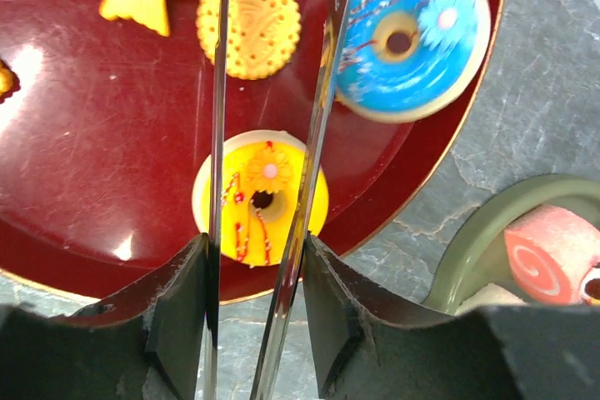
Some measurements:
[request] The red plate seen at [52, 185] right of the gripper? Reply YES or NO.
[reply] NO
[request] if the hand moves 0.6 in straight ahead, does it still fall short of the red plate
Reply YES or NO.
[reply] YES
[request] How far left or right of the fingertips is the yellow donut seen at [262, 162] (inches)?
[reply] 0.1 in right
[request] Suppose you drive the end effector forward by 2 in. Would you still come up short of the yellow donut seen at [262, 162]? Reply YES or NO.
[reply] NO
